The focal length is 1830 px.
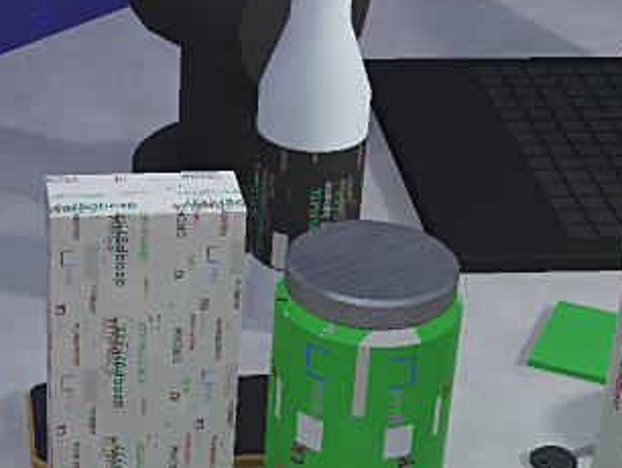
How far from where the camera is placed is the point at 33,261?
1.081 m

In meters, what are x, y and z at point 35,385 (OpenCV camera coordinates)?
(-0.144, 0.079, 0.948)

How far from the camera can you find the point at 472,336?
3.404ft

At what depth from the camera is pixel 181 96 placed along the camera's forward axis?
1.110 m

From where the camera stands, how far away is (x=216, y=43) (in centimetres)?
105.1

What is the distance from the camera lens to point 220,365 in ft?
2.711

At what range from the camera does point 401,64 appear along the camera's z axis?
135.0 centimetres

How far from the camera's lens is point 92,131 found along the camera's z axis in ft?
4.086

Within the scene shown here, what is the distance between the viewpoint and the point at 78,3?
4.603ft

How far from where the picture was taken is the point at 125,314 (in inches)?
31.67
